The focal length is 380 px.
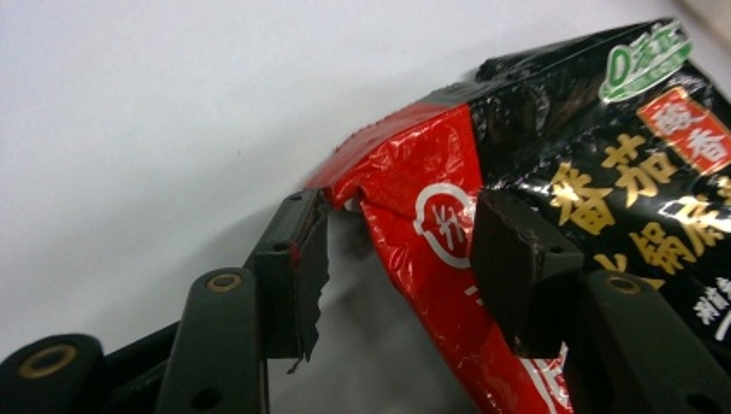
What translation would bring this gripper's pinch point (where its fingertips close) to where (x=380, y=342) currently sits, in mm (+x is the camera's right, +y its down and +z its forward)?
(-5, 34, 0)

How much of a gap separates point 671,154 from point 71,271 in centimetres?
19.4

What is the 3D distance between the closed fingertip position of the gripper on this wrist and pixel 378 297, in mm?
22

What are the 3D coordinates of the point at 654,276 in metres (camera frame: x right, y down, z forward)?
(0.083, 0.020, 0.107)

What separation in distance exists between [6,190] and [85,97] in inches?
1.48

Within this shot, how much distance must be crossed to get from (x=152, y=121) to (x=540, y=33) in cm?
16.4

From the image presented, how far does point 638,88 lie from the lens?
0.131m

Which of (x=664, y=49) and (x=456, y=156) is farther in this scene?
(x=664, y=49)

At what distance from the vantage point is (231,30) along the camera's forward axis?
0.474ft

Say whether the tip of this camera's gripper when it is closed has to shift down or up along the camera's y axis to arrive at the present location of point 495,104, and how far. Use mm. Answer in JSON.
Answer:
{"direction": "up", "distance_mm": 39}

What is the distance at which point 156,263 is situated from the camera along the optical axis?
11.1 centimetres

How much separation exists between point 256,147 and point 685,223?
0.142m

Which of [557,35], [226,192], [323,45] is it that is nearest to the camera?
[226,192]

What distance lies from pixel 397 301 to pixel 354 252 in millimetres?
21

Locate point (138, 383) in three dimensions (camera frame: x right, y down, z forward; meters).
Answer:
(-0.037, 0.029, 0.061)

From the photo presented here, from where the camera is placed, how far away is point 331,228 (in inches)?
4.86

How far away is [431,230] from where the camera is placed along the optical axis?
9.2 cm

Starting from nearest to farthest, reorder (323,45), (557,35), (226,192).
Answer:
(226,192) < (323,45) < (557,35)

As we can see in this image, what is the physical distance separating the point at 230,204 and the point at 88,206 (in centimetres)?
4.2

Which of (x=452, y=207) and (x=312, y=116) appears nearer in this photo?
(x=452, y=207)

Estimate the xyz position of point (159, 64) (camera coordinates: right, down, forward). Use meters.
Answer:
(-0.075, -0.052, 0.135)

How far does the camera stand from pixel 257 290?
68mm

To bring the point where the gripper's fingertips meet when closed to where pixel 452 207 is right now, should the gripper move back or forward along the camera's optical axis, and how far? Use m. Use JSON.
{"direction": "back", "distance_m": 0.018}

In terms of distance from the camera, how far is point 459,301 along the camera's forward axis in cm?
9.1

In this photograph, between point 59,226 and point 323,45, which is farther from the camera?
point 323,45

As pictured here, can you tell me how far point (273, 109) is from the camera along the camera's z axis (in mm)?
135

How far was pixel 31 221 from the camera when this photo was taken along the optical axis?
4.34 inches
